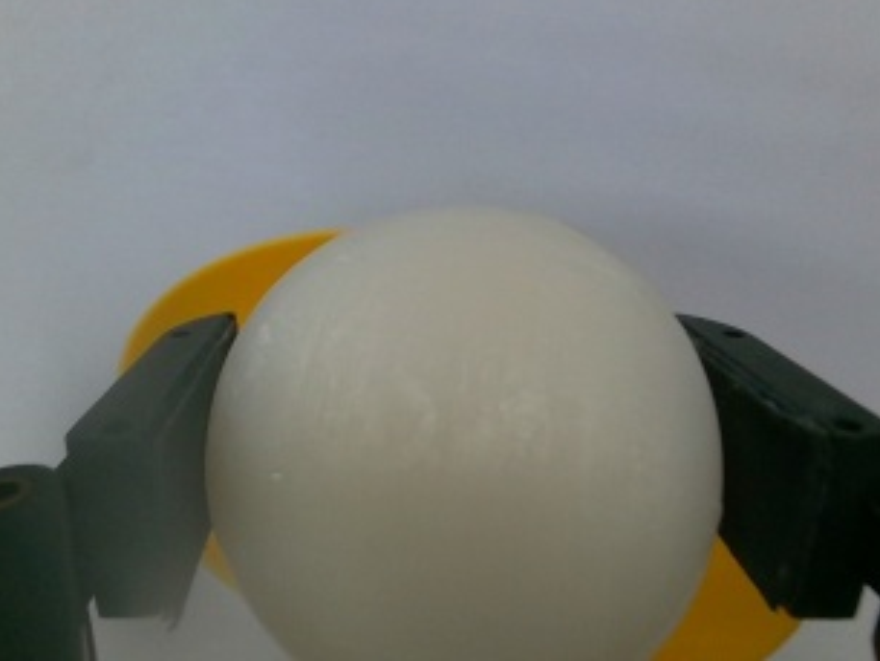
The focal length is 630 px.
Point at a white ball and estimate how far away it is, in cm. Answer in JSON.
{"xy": [465, 451], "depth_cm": 6.7}
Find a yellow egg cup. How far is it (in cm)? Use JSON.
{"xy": [734, 630], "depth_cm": 8.8}
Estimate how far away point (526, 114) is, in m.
0.197
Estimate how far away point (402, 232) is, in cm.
8.3
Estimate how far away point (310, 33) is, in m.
0.223
